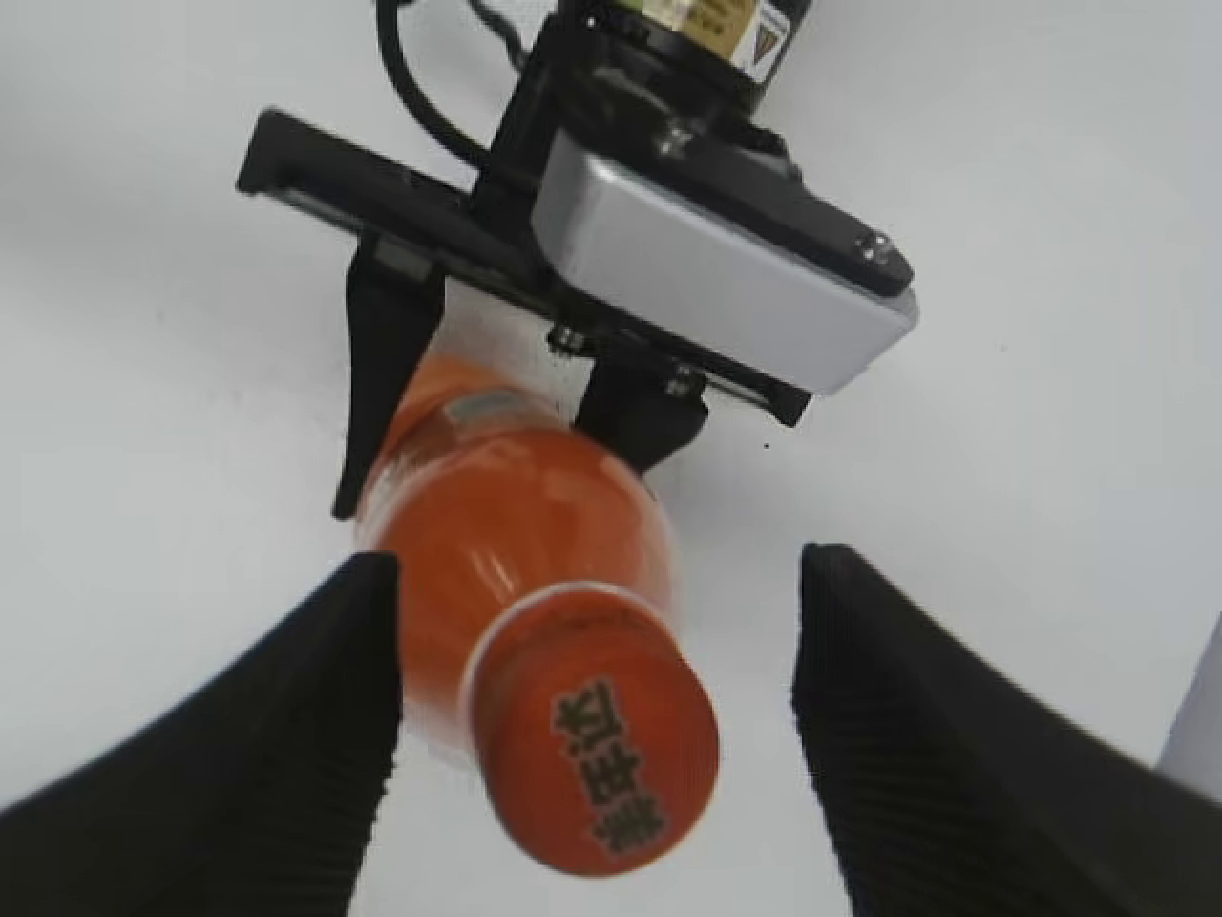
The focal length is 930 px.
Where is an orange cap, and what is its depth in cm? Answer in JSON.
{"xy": [592, 715], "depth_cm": 10.7}
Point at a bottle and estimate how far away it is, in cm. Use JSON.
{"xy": [545, 667], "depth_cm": 10.8}
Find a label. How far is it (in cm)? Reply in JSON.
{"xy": [749, 33], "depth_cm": 20.5}
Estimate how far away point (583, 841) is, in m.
0.109
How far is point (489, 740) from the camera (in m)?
0.109
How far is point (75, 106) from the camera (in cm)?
28.8
